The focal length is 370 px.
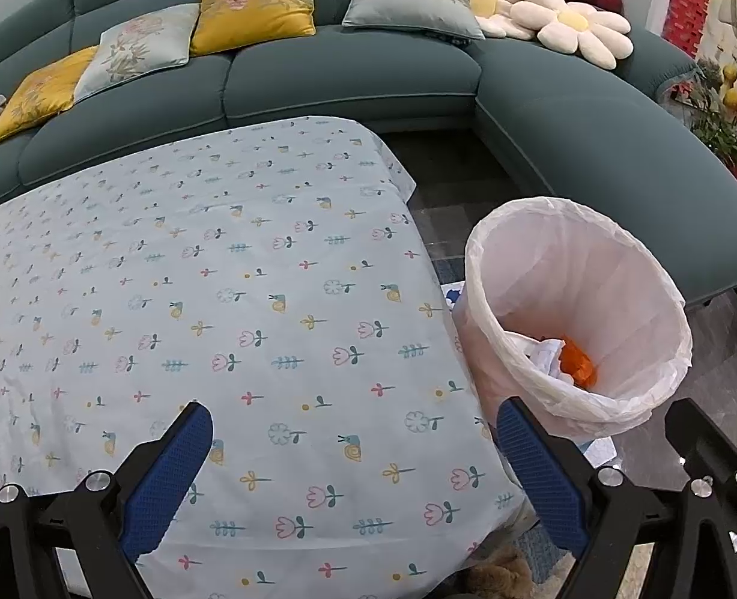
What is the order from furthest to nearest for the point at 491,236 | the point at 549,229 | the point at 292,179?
the point at 292,179, the point at 549,229, the point at 491,236

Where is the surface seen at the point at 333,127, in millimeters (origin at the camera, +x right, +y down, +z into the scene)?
(-48, -247, 492)

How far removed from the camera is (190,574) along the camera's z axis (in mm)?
176

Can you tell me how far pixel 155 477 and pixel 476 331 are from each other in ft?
0.82

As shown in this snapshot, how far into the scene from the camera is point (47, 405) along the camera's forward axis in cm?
23.4

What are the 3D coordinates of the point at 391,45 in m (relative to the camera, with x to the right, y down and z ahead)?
(0.073, -0.700, 0.848)

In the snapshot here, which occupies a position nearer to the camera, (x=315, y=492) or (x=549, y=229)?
(x=315, y=492)

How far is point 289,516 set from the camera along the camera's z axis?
209 mm

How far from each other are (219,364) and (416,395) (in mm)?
154

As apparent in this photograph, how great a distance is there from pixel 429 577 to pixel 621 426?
205mm

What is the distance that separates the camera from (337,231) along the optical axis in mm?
361

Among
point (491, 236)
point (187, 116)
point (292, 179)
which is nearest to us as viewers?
point (491, 236)

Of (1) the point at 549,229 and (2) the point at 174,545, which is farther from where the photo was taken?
(1) the point at 549,229

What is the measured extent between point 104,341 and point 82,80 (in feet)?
3.57

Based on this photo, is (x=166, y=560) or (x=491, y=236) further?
(x=491, y=236)

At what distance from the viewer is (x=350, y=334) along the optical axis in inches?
11.53

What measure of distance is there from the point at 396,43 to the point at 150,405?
1.03m

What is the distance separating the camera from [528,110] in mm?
710

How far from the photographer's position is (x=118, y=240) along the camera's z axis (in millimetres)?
358

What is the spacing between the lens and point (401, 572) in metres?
0.19

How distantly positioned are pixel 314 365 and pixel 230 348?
71mm

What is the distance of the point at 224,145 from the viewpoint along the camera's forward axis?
47.0 centimetres

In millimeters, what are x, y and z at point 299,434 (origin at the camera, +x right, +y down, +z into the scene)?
(-48, 94, 244)
